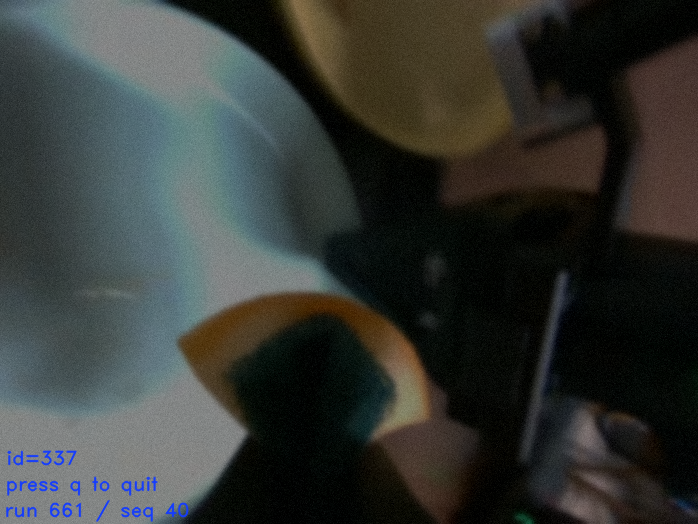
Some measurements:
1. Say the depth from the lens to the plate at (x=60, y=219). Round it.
I'd say 14 centimetres.
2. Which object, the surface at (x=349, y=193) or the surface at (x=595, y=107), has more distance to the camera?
I'd go with the surface at (x=349, y=193).
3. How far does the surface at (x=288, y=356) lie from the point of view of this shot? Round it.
Roughly 8 centimetres from the viewpoint.
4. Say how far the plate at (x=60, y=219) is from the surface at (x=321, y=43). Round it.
13 centimetres or so.
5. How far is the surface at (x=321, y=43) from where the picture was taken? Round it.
20 centimetres from the camera.
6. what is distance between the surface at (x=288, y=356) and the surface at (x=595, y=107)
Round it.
Around 11 centimetres, point to point.
